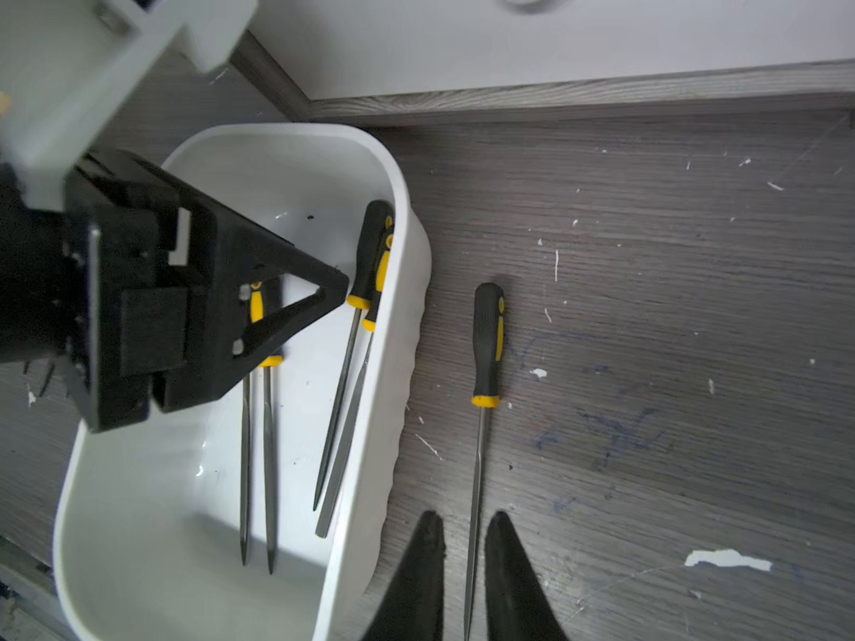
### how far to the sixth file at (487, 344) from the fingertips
around 9.7 centimeters

